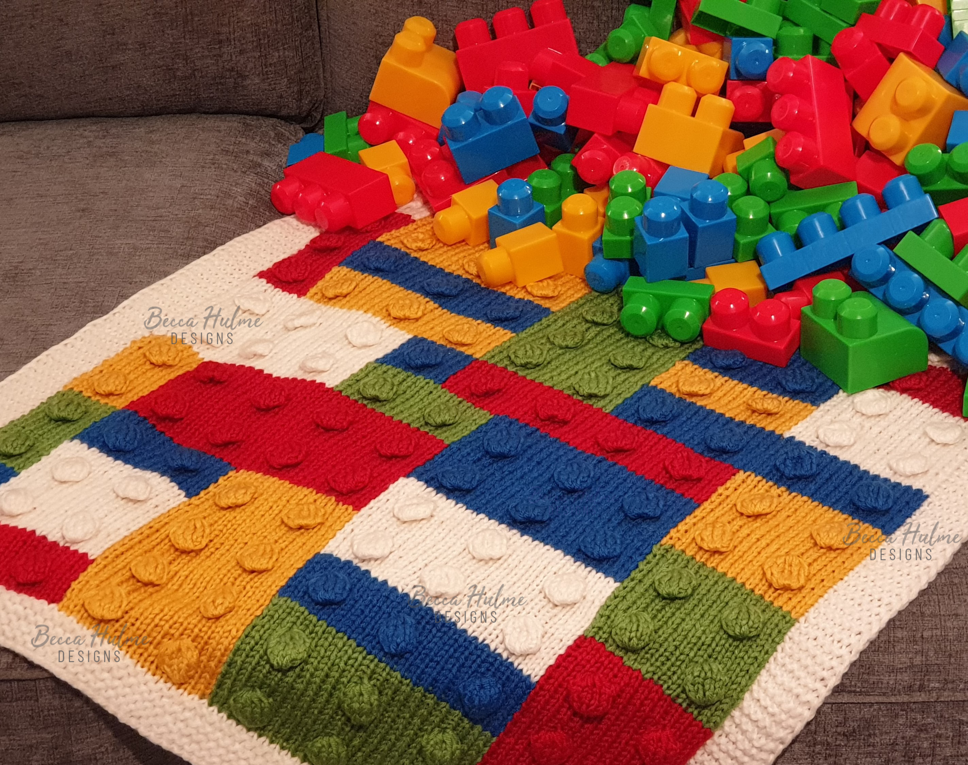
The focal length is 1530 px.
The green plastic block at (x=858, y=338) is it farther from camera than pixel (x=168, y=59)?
Nope
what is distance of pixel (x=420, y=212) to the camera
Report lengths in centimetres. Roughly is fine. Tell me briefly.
The z-distance from the camera to pixel (x=420, y=212) is 95 centimetres.
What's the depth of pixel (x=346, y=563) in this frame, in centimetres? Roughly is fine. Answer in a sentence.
Relative to the camera, pixel (x=346, y=563) sits at a depth of 71 centimetres.
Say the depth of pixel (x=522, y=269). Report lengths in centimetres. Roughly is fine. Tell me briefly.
The camera sees pixel (x=522, y=269) at a depth of 87 centimetres.
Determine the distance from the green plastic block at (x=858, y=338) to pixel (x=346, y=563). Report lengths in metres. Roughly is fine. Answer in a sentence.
The vector from the green plastic block at (x=858, y=338) to pixel (x=346, y=563) has a length of 0.28 metres.
